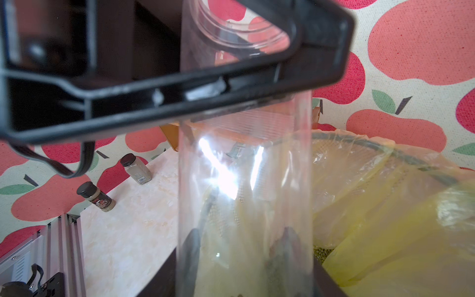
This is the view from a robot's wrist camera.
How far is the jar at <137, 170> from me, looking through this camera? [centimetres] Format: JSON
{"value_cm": 54.7}

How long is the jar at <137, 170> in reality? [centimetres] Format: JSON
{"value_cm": 11.2}

